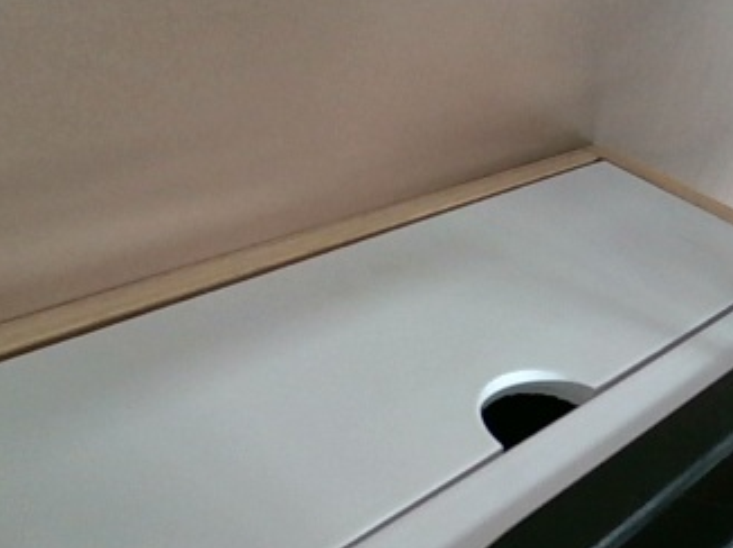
the surface at (446,196) depth from viewpoint = 34.0 cm
spatial distance the surface at (423,499) to the surface at (446,196) = 16.4 cm
camera-to-surface at (84,324) distance = 24.6 cm
the surface at (698,457) range from camera = 17.9 cm
the surface at (592,14) depth = 35.9 cm
